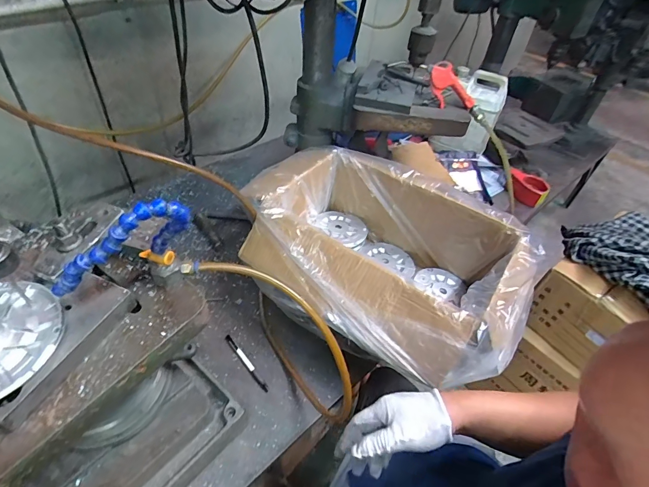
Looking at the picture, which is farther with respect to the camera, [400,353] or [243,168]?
[243,168]

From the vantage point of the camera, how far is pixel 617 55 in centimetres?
137.5

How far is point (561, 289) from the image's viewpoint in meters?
0.937

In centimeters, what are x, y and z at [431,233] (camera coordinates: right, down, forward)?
(23.7, -2.2, 82.0)

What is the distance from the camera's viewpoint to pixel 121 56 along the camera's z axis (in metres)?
0.988

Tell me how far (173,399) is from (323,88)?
718mm

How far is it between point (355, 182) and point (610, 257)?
2.042 ft

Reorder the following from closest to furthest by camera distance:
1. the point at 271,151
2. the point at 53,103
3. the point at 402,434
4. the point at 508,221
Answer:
1. the point at 402,434
2. the point at 508,221
3. the point at 53,103
4. the point at 271,151

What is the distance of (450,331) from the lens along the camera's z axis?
550 millimetres

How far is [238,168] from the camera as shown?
47.15 inches

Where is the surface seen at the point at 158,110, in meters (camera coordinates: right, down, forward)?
(-0.497, -0.399, 1.108)

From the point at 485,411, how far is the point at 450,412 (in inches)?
1.59

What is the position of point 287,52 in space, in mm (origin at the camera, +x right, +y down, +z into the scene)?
(-121, -618, 1199)

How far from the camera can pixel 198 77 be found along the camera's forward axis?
118.8 centimetres

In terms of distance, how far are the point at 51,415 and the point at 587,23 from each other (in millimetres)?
1498

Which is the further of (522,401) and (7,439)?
(522,401)

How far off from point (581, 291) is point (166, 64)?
1251mm

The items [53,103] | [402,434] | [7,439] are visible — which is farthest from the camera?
[53,103]

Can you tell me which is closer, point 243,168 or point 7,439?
point 7,439

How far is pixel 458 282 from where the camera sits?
2.673ft

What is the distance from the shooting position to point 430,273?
830mm

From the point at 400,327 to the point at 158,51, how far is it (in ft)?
3.217

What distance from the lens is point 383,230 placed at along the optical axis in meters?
0.899
